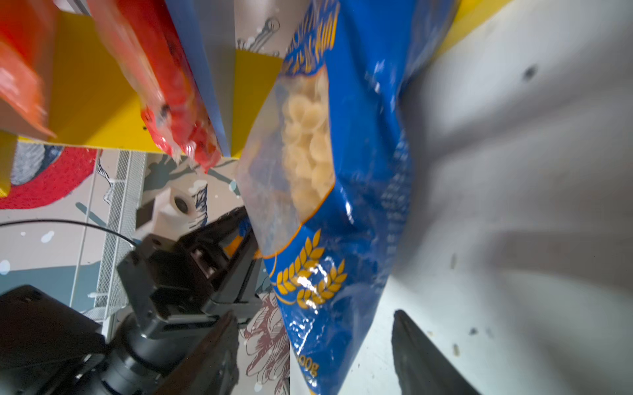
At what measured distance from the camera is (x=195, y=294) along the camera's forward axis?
15.7 cm

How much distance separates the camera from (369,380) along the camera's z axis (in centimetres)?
18.6

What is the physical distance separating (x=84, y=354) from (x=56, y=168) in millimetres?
531

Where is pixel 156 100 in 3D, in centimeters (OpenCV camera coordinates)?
(-9.7, -5.3, 13.5)

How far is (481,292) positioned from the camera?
0.10 meters

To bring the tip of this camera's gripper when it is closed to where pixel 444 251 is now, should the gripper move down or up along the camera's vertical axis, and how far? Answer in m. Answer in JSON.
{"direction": "up", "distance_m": 0.021}

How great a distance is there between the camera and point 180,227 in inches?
8.82

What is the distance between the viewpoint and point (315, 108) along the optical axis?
0.12 metres

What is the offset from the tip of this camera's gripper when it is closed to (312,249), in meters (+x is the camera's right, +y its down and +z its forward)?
(0.000, -0.026, 0.010)

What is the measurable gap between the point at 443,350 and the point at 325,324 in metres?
0.07

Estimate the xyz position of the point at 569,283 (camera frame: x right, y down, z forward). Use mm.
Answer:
(86, 28, 75)

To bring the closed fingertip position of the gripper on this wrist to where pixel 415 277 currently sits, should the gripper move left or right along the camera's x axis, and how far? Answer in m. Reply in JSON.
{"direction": "right", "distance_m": 0.065}

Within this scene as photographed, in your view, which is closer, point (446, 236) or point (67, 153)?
point (446, 236)

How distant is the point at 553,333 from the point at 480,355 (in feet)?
0.11

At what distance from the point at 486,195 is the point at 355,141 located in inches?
2.52

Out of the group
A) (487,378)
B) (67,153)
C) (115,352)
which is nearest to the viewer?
(487,378)

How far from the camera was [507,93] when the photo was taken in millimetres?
93

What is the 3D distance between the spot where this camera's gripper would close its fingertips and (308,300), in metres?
0.01

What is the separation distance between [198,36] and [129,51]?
0.03 metres

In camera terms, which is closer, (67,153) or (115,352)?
(115,352)

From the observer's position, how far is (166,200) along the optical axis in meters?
0.22

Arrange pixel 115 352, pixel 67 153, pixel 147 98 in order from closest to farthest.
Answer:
1. pixel 147 98
2. pixel 115 352
3. pixel 67 153

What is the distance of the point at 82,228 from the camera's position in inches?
18.48

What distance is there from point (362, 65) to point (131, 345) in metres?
0.22

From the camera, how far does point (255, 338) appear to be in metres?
0.53

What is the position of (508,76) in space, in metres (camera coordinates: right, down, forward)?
(0.081, -0.046, 0.093)
